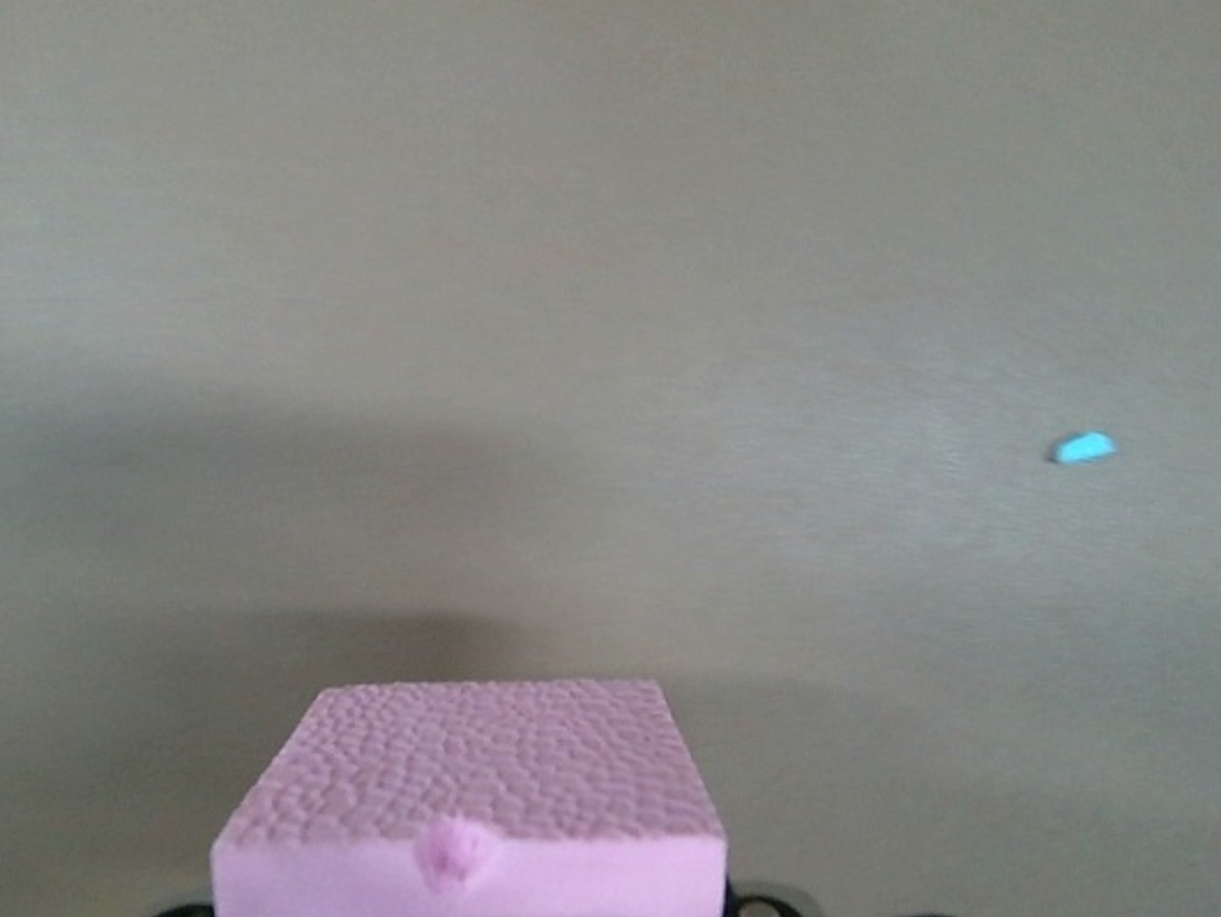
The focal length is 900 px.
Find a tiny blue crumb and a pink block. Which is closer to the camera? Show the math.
Tiny blue crumb: at (1090, 445), depth: about 21.9 cm
Pink block: at (517, 837), depth: about 10.3 cm
Depths: 10.3 < 21.9
Closer to the camera: pink block
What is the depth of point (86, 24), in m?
0.215
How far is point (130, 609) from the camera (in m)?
0.223
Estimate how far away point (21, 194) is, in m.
0.218
